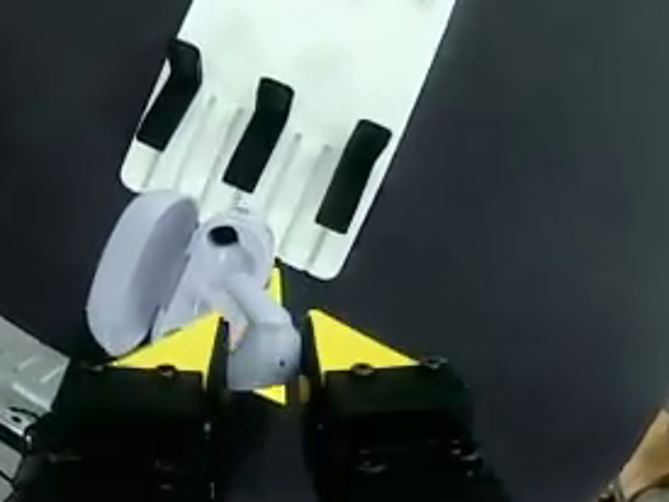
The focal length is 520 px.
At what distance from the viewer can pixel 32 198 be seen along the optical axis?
0.333m

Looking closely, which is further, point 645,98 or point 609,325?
point 609,325

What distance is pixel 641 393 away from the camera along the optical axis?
1.222 feet

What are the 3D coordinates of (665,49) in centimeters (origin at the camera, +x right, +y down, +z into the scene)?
(25.7, -13.3, 31.1)

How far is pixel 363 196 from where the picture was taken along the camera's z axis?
0.328 meters

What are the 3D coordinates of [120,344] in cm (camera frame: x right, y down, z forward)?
(-5.6, 2.7, 12.9)

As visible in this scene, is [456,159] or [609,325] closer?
[456,159]

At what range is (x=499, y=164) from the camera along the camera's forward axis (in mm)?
327

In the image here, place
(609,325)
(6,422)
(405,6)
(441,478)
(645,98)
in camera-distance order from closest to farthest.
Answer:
1. (441,478)
2. (6,422)
3. (405,6)
4. (645,98)
5. (609,325)

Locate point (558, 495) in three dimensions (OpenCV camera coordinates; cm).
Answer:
(19.9, 22.8, 39.2)

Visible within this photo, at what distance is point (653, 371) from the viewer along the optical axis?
1.209 ft

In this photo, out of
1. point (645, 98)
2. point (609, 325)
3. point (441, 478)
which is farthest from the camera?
point (609, 325)

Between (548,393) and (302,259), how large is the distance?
219 millimetres

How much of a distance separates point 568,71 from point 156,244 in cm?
30.3

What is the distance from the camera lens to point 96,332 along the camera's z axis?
0.126 m

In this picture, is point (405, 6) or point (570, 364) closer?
point (405, 6)

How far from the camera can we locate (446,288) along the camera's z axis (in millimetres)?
346

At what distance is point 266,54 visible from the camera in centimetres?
30.5

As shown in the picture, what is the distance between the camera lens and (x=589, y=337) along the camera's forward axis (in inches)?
14.08

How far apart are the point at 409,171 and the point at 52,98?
0.256 metres

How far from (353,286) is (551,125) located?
0.171 m

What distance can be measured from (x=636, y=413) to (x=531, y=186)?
0.234m

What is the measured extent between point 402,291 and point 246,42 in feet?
0.631
